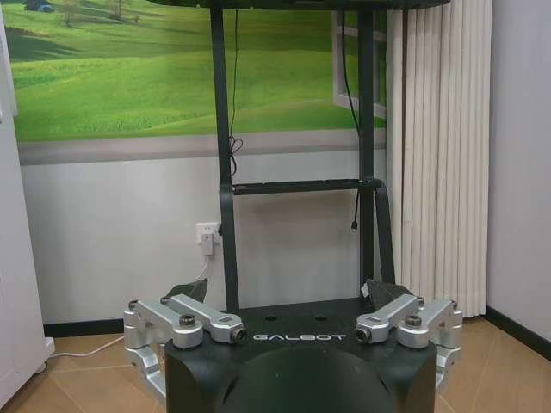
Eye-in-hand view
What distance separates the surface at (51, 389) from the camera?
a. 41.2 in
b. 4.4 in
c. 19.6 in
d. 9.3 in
a. 41.2 in
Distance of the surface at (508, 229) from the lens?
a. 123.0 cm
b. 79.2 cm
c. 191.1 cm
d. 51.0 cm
a. 123.0 cm
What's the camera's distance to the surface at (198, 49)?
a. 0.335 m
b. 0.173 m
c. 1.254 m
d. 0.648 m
c. 1.254 m
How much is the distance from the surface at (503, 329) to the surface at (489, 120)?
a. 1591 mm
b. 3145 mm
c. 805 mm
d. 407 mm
c. 805 mm
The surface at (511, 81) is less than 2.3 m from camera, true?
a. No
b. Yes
b. Yes
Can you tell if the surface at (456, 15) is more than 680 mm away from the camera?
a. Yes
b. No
a. Yes
